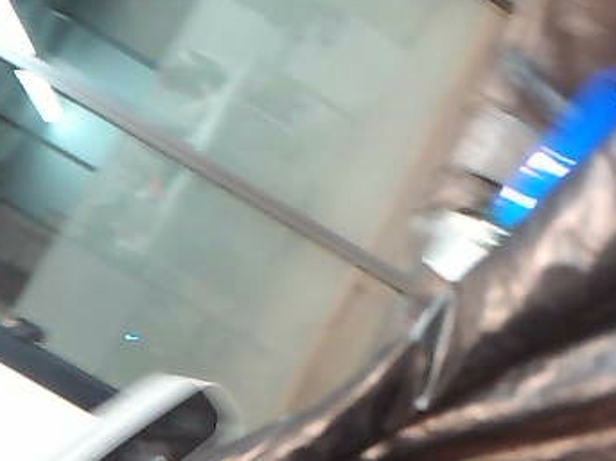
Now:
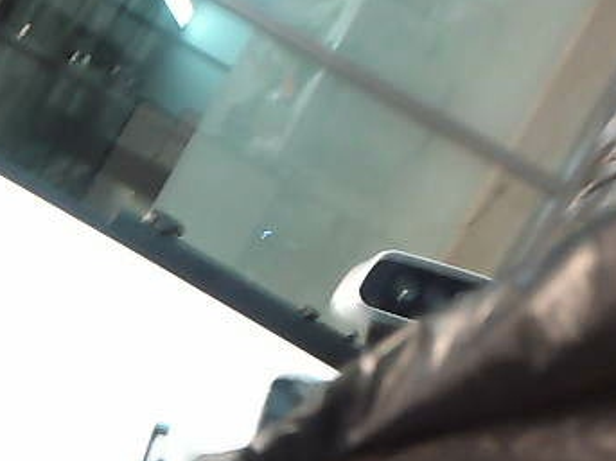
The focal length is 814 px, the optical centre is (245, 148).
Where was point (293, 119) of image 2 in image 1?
[158, 219]
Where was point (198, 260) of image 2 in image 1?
[59, 367]
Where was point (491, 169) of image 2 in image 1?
[348, 269]
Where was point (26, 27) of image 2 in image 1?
out of view
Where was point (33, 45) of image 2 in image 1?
out of view
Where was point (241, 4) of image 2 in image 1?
[107, 105]
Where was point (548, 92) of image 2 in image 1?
[399, 193]
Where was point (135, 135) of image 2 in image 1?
out of view
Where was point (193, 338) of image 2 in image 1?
[51, 448]
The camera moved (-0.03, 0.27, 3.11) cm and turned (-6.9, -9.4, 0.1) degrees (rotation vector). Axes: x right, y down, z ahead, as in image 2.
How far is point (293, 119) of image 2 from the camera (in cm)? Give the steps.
Same point in image 1: (158, 219)
Lens distortion: small
With the camera's turn undone = (158, 219) rotated by (6.9, 9.4, -0.1) degrees = (292, 121)
Parallax in y = 121 − 119 = 2 px, too small to triangulate
Depth ≈ 261.5 cm
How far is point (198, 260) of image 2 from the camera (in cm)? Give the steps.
Same point in image 1: (59, 367)
Lens distortion: small
With the camera's turn undone = (59, 367) rotated by (6.9, 9.4, -0.1) degrees = (199, 261)
Parallax in x = 199 − 198 = 1 px, too small to triangulate
Depth ≈ 93.0 cm
